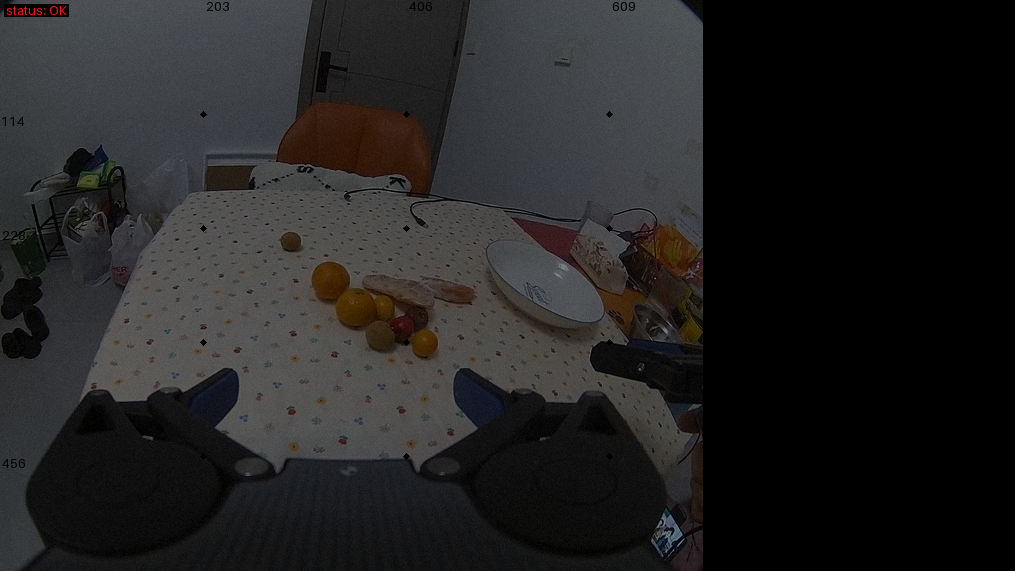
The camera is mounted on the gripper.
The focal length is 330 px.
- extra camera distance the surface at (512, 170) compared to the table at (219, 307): 3 ft
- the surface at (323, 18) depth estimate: 4 ft
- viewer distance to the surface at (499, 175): 4 ft
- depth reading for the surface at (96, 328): 4 ft
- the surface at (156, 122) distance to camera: 5 ft
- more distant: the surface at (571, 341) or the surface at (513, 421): The surface at (571, 341)
